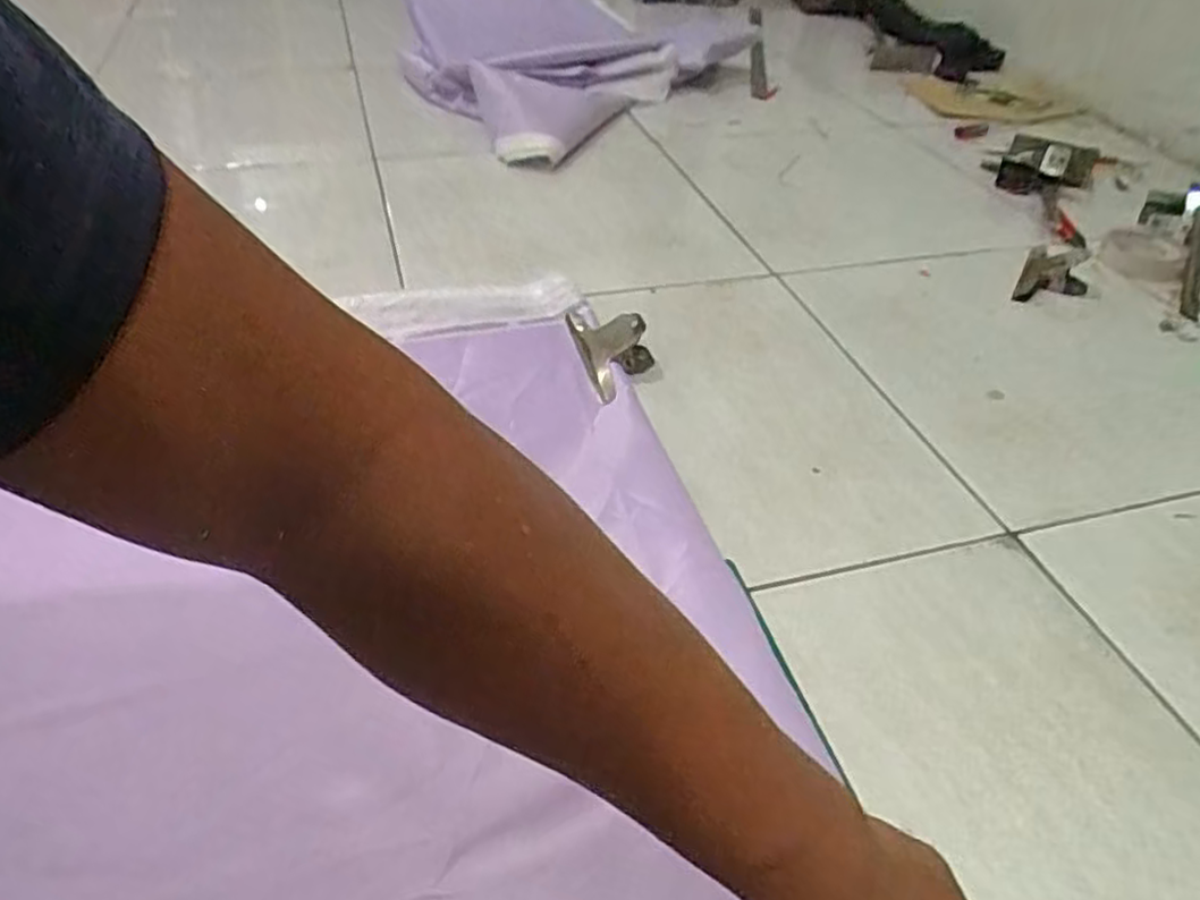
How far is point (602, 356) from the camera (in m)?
0.688
